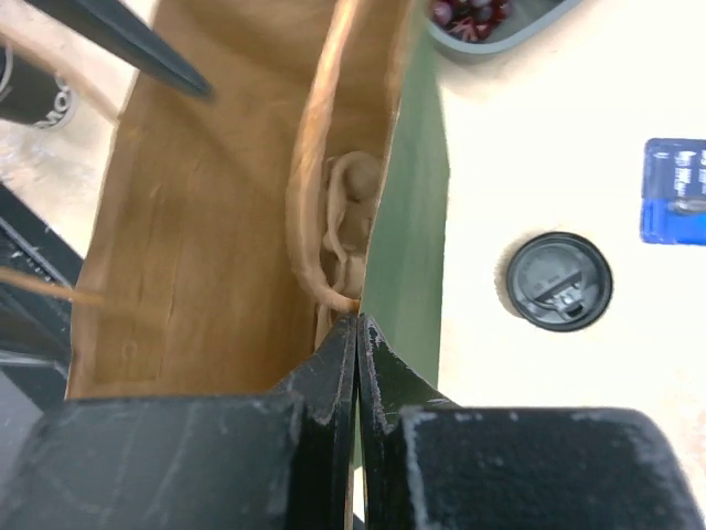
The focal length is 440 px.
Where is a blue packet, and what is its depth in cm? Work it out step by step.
Location: (675, 188)
Opposite edges: (672, 138), (672, 244)
Size in pixels = 244 − 138 = 106 px
Real size ≈ 10.4 cm
Distance = focal length × real size / size in pixels = 440 × 10.4 / 106 = 43.2 cm
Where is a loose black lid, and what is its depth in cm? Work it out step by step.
Location: (557, 281)
Opposite edges: (558, 232), (558, 331)
Size in pixels = 331 − 232 = 99 px
Real size ≈ 9.4 cm
Distance = focal length × real size / size in pixels = 440 × 9.4 / 99 = 41.8 cm
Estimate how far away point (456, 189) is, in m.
0.437
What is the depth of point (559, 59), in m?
0.429
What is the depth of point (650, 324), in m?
0.426
